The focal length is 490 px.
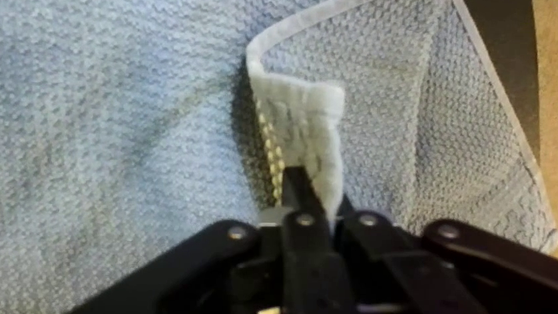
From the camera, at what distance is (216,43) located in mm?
192

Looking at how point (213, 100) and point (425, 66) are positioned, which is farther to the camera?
point (425, 66)

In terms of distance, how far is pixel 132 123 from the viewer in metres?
0.18

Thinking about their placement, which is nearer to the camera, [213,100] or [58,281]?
[58,281]

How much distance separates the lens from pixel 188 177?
190 mm

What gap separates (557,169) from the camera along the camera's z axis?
1.64m

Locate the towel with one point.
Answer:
(301, 117)

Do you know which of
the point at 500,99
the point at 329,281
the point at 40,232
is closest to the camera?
the point at 329,281

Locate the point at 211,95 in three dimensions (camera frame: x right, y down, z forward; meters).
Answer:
(-0.027, -0.025, 0.193)

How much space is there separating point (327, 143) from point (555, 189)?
171.2 cm

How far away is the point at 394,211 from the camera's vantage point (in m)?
0.24

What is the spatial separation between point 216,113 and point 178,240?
53mm

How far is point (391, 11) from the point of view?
0.22 m

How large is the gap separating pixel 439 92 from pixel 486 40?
4.6cm

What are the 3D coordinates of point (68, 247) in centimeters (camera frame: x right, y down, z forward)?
(-7.6, 3.3, 16.9)

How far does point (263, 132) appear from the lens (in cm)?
19.8

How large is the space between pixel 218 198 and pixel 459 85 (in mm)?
148

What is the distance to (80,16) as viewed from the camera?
16.7cm
